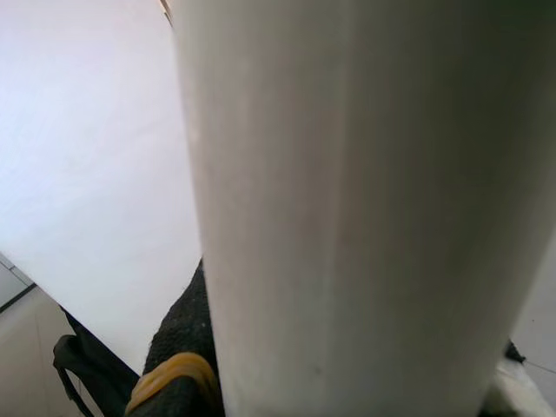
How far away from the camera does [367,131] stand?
5.1cm

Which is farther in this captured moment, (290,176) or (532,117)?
(532,117)

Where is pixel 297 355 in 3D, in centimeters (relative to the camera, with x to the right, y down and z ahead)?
(0.3, 2.5, 5.8)

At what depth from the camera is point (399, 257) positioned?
0.05 meters

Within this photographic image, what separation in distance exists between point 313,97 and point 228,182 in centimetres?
2.1

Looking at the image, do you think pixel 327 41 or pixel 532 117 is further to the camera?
pixel 532 117

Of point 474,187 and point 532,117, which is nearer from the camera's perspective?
point 474,187

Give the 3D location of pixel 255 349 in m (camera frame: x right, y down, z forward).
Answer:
(-0.004, 0.025, 0.061)

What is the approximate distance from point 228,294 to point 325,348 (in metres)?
0.02

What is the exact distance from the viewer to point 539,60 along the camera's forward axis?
2.22 inches

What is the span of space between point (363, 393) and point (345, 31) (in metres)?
0.06

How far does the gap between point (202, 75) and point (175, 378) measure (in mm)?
57

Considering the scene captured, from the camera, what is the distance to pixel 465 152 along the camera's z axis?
0.05 m

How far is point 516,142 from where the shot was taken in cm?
7.1

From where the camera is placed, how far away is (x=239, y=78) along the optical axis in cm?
6.3

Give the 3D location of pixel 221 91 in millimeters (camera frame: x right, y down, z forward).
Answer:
(-11, -21, 67)

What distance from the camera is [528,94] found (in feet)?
0.19

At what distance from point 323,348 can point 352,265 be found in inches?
0.59

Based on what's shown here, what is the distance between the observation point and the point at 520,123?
0.06 meters

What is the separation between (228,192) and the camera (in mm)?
64
